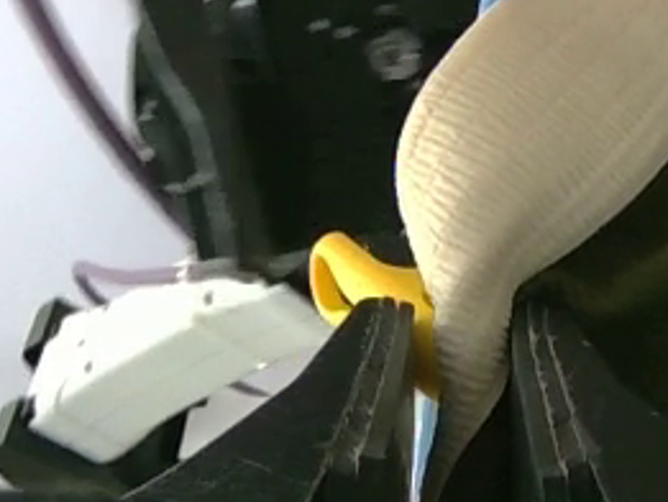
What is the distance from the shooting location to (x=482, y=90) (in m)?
0.14

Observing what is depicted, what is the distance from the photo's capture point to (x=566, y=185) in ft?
0.46

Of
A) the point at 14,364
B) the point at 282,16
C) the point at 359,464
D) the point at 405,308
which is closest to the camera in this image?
the point at 359,464

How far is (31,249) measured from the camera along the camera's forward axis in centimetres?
85.7

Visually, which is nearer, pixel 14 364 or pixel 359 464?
pixel 359 464

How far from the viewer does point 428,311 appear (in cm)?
13.7

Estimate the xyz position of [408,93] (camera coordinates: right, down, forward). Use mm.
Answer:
(22, -45, 287)

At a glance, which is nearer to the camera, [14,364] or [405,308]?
[405,308]

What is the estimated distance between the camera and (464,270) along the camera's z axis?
0.13m

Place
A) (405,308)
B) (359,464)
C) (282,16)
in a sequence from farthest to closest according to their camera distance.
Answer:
(282,16) > (405,308) > (359,464)

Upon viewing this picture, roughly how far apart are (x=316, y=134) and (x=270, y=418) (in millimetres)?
200

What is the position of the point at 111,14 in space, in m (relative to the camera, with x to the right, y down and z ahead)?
(-0.166, -0.179, 0.774)

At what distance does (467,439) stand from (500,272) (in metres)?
0.02

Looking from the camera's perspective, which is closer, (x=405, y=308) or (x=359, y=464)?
(x=359, y=464)

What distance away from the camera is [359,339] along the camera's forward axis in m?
0.12

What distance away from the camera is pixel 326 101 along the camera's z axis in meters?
0.29

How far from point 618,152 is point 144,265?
0.73m

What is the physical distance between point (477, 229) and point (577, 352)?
28mm

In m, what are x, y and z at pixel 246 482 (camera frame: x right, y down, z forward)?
(-0.006, 0.018, 0.081)

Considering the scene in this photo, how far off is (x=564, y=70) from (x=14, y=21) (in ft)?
2.38

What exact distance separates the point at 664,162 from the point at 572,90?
0.058 feet

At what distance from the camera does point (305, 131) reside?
29.2 centimetres

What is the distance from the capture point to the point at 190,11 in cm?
26.0
